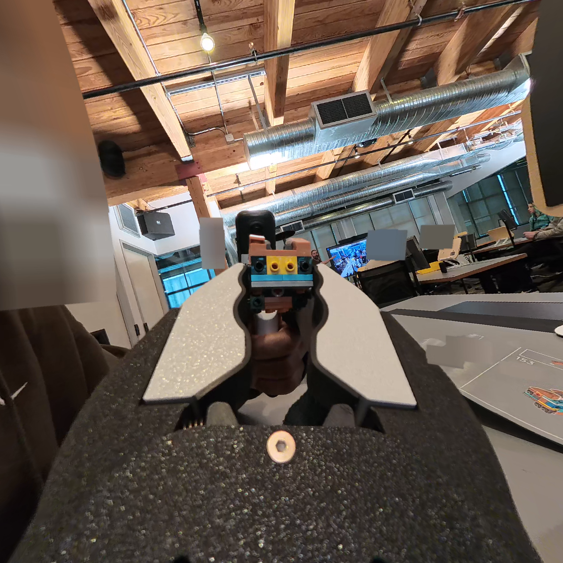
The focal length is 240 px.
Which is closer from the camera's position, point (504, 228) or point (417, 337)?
point (417, 337)

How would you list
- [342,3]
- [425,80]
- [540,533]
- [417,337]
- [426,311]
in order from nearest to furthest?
[540,533] < [417,337] < [426,311] < [342,3] < [425,80]

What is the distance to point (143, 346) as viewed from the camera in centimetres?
7.6

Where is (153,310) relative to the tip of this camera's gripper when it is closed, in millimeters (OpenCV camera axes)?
(-2066, 471, 3677)

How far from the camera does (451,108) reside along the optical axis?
298.5cm

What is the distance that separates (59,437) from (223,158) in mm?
3584

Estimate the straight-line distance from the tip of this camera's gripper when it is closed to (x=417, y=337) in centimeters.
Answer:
43.2

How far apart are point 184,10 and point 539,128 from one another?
2767 millimetres

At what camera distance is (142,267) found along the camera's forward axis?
3878 millimetres

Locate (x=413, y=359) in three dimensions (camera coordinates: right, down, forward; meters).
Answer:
(0.042, 0.025, 0.075)

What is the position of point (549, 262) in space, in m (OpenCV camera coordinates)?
(3.372, -0.234, 2.967)

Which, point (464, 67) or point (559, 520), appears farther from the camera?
point (464, 67)

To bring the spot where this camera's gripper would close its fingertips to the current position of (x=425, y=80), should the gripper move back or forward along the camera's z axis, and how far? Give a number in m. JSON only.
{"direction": "forward", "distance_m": 3.307}

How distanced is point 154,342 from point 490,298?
73.4 cm

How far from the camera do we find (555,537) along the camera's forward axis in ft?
0.40

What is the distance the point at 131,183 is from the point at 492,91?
4.75 m

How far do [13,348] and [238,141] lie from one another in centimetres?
368.4

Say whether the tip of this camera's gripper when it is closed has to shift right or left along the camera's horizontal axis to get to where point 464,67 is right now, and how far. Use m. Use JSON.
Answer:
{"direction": "right", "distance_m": 2.335}

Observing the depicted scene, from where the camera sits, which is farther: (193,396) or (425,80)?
(425,80)

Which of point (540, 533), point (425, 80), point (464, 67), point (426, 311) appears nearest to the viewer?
point (540, 533)

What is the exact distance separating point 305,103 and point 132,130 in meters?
2.27

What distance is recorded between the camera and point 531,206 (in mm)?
3202

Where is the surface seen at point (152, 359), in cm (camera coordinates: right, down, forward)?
(-3.9, 2.4, 7.2)

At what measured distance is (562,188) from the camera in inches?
13.99

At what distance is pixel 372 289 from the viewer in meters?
2.24

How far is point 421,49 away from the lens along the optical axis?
3012mm

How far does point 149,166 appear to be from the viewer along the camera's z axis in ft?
10.40
